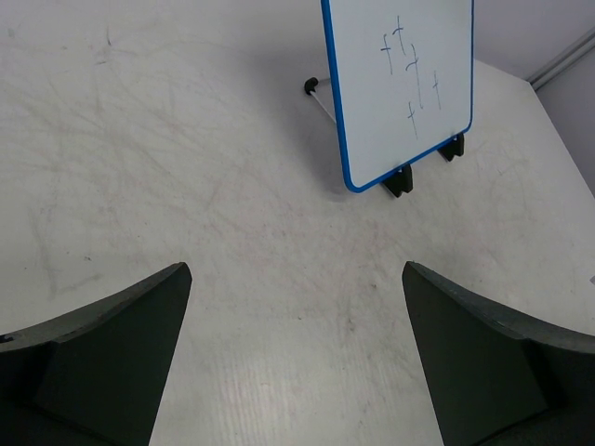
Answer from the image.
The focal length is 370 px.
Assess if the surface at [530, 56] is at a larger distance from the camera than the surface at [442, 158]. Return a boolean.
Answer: True
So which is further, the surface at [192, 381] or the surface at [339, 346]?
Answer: surface at [339, 346]
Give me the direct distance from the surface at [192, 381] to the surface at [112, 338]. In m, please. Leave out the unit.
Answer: 0.171
